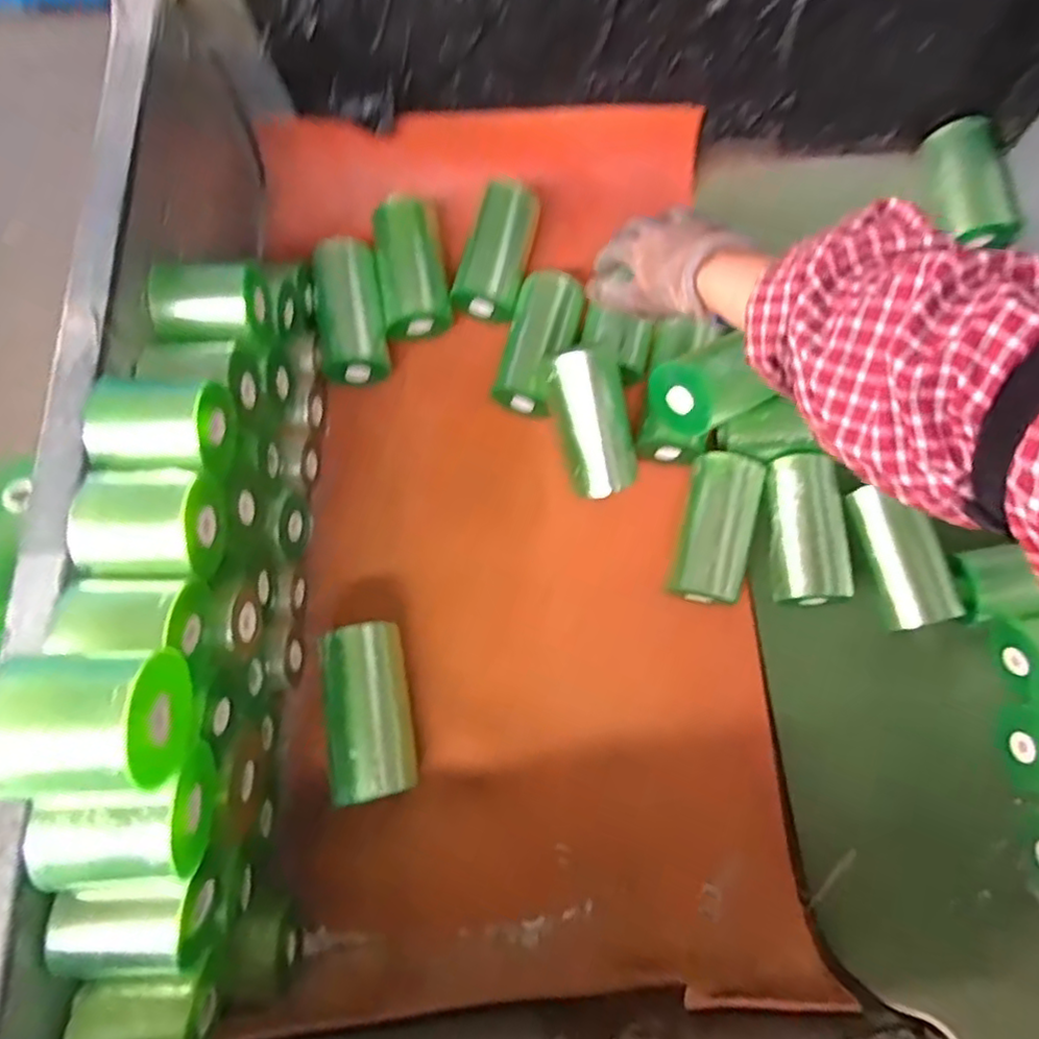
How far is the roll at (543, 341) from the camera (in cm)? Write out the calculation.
Edges: (560, 271), (520, 414)
Real size ≈ 13.6 cm
Apparent size = sqrt((560 - 520)^2 + (414 - 271)^2) = 148 px
Focal length ≈ 670 px
Depth = focal length * real size / apparent size = 670 * 13.6 / 148 = 61.6 cm
